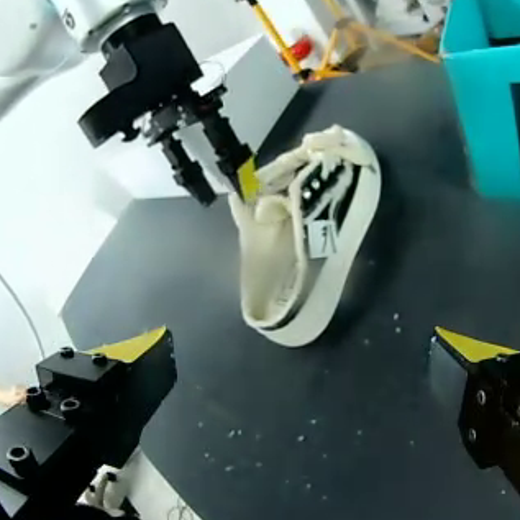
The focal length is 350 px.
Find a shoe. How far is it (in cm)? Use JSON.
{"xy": [299, 243], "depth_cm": 30.3}
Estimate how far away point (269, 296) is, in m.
0.325
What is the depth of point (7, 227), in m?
1.086
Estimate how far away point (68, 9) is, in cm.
20.2
